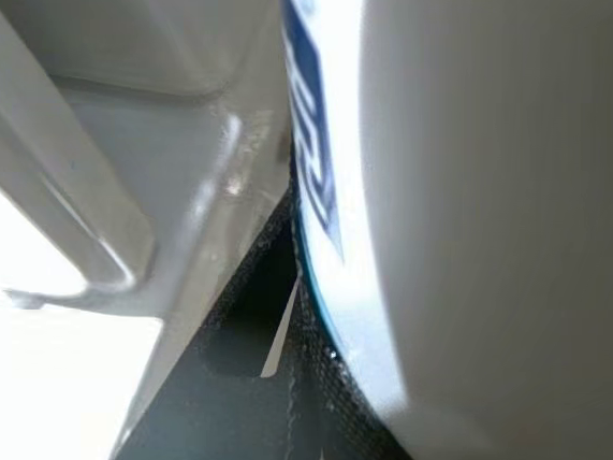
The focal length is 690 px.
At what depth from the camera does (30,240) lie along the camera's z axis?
0.243m

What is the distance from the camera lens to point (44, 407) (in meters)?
0.289

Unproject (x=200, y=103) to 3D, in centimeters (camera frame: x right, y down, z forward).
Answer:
(-4.5, -5.6, 31.7)

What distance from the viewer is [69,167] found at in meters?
0.232

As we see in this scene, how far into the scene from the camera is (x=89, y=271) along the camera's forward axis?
262mm

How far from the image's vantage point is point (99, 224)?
0.824 feet

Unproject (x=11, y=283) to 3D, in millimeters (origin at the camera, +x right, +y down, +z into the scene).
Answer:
(-109, 20, 284)

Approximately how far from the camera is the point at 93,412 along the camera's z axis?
0.287 meters

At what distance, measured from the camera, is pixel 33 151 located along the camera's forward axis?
21.8cm

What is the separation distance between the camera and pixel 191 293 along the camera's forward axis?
0.305 meters

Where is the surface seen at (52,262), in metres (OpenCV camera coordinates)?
(-0.085, 0.011, 0.255)

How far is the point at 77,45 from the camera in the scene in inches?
11.16
